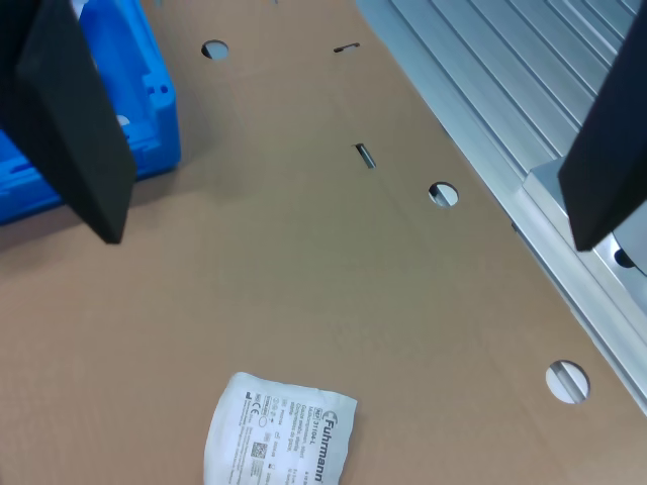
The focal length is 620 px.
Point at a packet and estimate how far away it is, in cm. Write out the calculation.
Pixel: (282, 431)
Endpoints: (209, 425), (347, 453)
Span in pixels = √((347 − 209)² + (453 − 425)²) = 141 px
Real span ≈ 8.6 cm
Distance = focal length × real span ÷ span in pixels = 620 × 8.6 ÷ 141 = 37.8 cm
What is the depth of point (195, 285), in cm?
45.3
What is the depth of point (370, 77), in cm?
57.9
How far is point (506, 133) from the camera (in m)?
0.56
